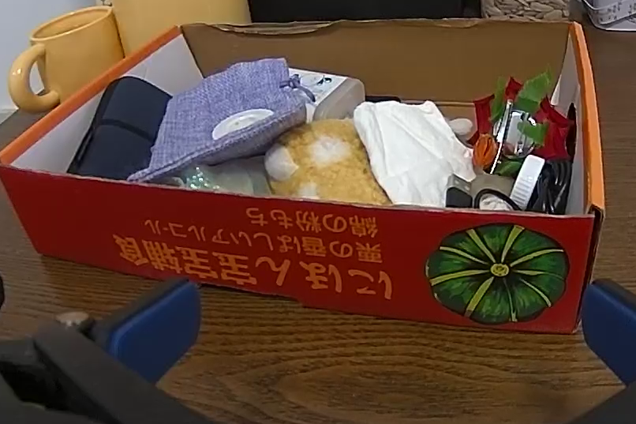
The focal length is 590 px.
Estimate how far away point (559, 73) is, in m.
0.421
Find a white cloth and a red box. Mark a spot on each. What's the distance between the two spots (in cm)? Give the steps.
White cloth: at (415, 149), depth ≈ 29.2 cm
Red box: at (341, 257), depth ≈ 25.2 cm
Difference in the image plane ≈ 5.7 cm
Depth difference = 29.2 - 25.2 = 4.0 cm
Total distance = √(difference in the image plane² + depth difference²) = √(5.7² + 4.0²) = 7.0 cm
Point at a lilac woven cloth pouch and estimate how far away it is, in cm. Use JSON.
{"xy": [222, 103], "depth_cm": 35.3}
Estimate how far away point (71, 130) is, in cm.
35.1
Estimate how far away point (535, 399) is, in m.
0.224
